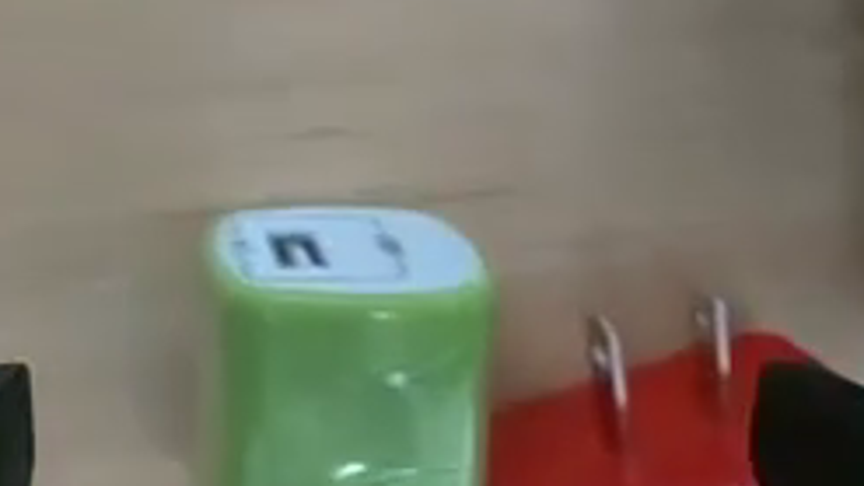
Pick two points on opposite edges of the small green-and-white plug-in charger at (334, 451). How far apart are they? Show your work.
Physical size: about 2.6 cm
Endpoints: (215, 451), (484, 451)
Size in the image = 484 - 215 = 269 px
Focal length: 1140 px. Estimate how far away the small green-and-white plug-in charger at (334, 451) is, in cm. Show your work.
Depth = focal length * physical size / size in the image = 1140 * 2.6 / 269 = 11.0 cm
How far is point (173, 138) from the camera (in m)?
0.12
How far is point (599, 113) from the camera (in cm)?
13.3
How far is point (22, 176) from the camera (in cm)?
12.0
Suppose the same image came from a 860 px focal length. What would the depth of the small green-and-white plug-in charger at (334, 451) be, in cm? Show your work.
Depth = focal length * physical size / size in the image = 860 * 2.6 / 269 = 8.3 cm
